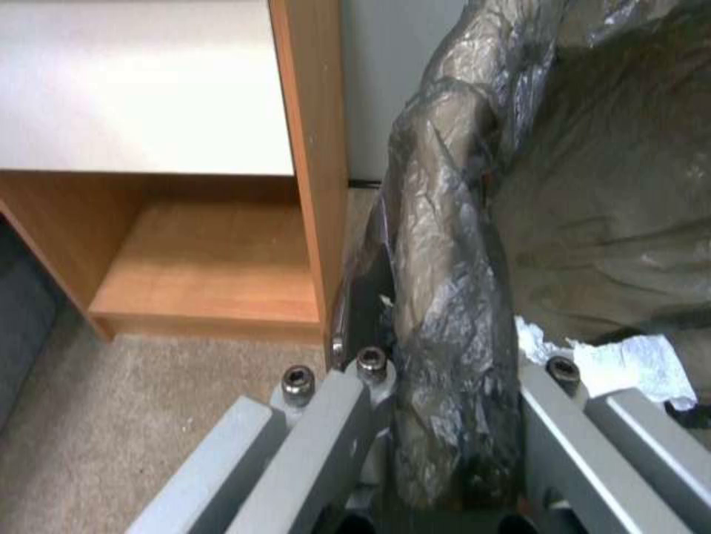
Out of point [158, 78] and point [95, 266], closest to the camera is point [158, 78].
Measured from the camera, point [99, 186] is 57.5 cm away.
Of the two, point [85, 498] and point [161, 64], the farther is point [85, 498].
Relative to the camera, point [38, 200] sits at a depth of 47.4 cm.
